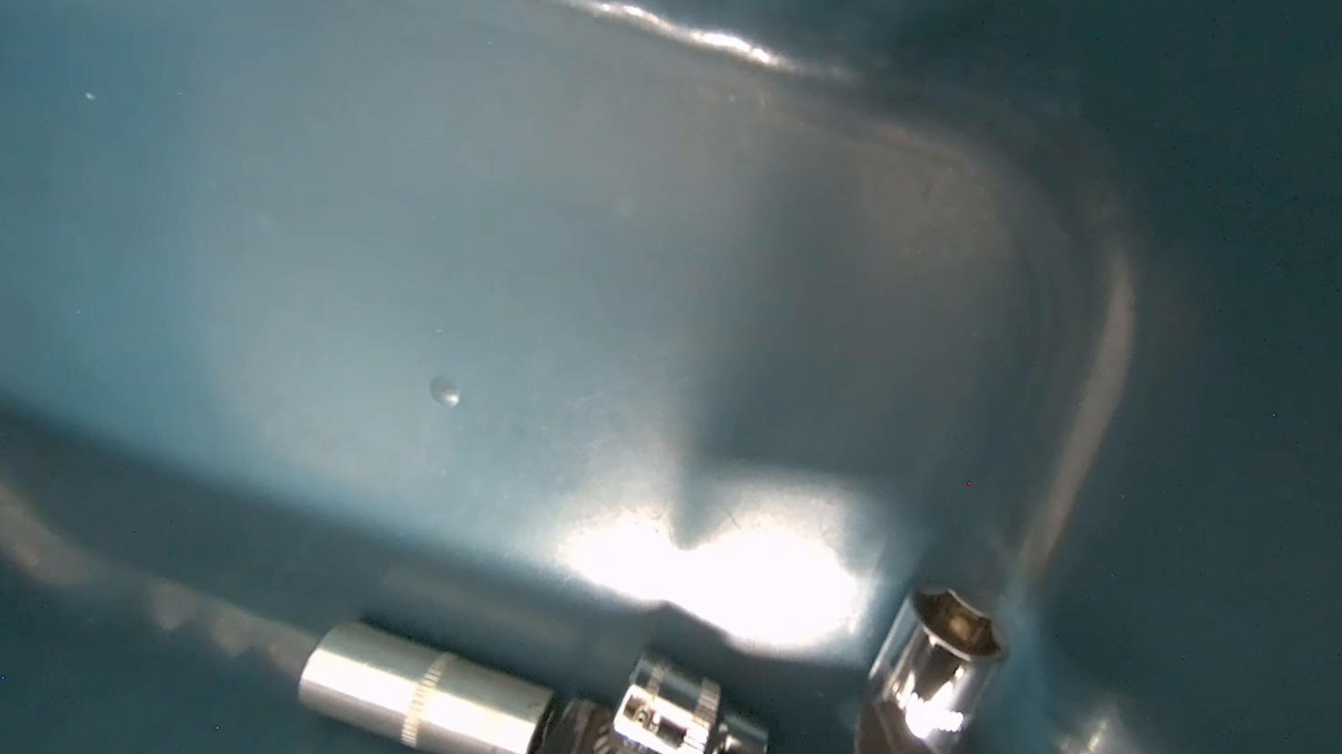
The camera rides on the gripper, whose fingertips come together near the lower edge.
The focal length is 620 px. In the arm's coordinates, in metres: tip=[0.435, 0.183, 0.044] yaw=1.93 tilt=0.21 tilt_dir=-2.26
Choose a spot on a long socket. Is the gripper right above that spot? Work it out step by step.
Long socket: at (426, 712)
Where the gripper would land: (762, 634)
Error right in the image: about -0.065 m
Error up in the image: about -0.015 m
Image right, in the arm's axes = (cos(yaw), sin(yaw)) = (cos(1.93), sin(1.93)) = (-0.352, 0.936)
Image up, in the arm's axes = (-sin(yaw), cos(yaw)) = (-0.936, -0.352)
Move = error right * image right + error up * image up = -0.065 * (-0.352, 0.936) + (-0.015) * (-0.936, -0.352) = (0.037, -0.056) m
New position = tip + move = (0.435, 0.183) + (0.037, -0.056) = (0.472, 0.127) m
Distance to move = sqrt(0.037^2 + (-0.056)^2) = 0.067 m
Lined up (within 0.02 m)? 0.067 >= 0.02, so no
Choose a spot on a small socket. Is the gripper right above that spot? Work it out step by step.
Small socket: at (677, 735)
Where the gripper would land: (762, 634)
Error right in the image: about -0.015 m
Error up in the image: about -0.014 m
Image right, in the arm's axes = (cos(yaw), sin(yaw)) = (cos(1.93), sin(1.93)) = (-0.352, 0.936)
Image up, in the arm's axes = (-sin(yaw), cos(yaw)) = (-0.936, -0.352)
Move = error right * image right + error up * image up = -0.015 * (-0.352, 0.936) + (-0.014) * (-0.936, -0.352) = (0.018, -0.009) m
New position = tip + move = (0.435, 0.183) + (0.018, -0.009) = (0.453, 0.174) m
Distance to move = sqrt(0.018^2 + (-0.009)^2) = 0.02012 m
Lined up (within 0.02 m)? 0.02012 >= 0.02, so no
